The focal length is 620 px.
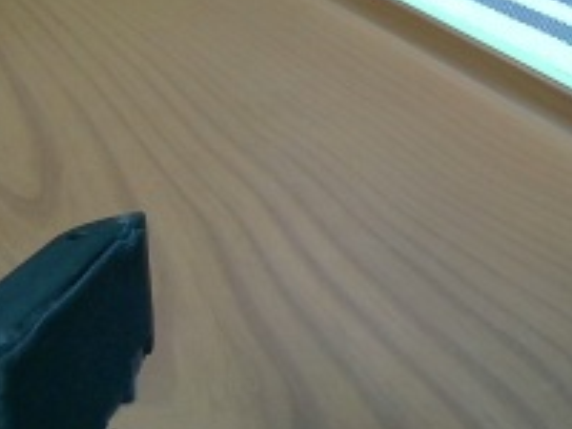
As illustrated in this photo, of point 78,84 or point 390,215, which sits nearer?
point 390,215

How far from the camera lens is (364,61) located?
0.741ft

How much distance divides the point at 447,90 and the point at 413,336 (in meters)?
0.095

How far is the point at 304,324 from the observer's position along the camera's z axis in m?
0.161

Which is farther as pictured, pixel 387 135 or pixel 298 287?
pixel 387 135

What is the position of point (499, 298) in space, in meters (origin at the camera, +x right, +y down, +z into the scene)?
(0.055, 0.022, 0.156)

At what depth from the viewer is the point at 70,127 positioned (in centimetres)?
22.7

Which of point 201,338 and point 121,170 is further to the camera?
point 121,170

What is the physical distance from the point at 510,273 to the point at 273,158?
0.083 metres

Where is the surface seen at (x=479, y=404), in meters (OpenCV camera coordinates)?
(0.045, 0.044, 0.140)

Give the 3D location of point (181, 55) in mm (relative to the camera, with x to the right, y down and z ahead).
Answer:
(-40, -62, 245)

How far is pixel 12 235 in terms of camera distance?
0.647ft

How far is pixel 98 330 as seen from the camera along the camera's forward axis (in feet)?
0.250

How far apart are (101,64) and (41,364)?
0.203 m

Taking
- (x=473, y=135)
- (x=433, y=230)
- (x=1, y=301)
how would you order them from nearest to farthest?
(x=1, y=301) → (x=433, y=230) → (x=473, y=135)

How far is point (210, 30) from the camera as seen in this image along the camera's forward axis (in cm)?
25.4

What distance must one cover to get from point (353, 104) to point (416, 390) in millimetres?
105

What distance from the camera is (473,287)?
6.30 inches

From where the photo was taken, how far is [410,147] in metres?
0.196

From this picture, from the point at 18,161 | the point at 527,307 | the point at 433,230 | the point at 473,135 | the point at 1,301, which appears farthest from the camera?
the point at 18,161

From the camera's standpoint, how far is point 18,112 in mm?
237

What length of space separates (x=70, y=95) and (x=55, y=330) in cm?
18.9

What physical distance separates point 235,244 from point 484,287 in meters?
0.070
